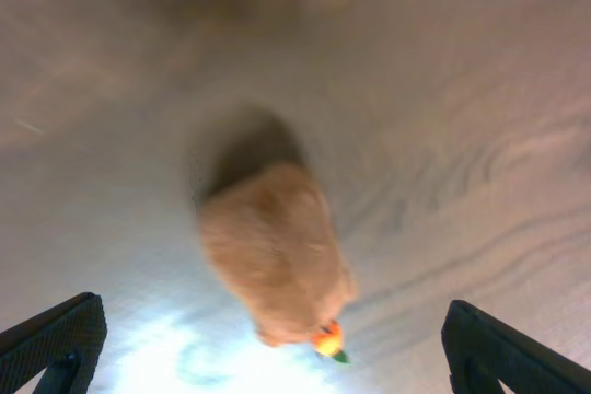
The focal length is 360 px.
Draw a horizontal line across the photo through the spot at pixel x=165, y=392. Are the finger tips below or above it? above
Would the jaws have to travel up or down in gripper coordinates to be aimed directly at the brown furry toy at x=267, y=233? down
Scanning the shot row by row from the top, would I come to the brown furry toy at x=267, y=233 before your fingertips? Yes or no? yes
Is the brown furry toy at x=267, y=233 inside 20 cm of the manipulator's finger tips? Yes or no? yes
